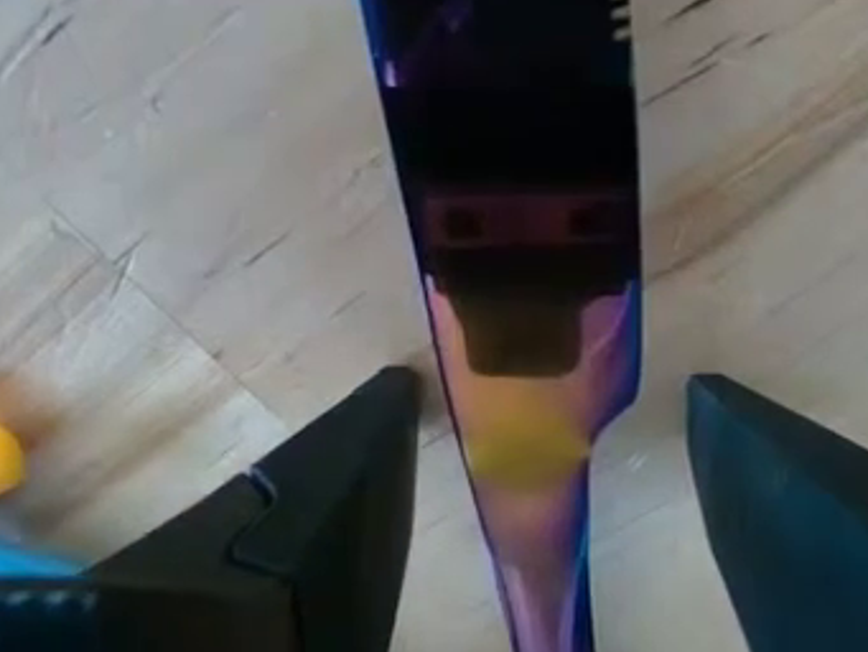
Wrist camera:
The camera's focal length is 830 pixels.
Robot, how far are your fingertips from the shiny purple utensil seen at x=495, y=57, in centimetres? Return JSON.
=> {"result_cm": 5.6}
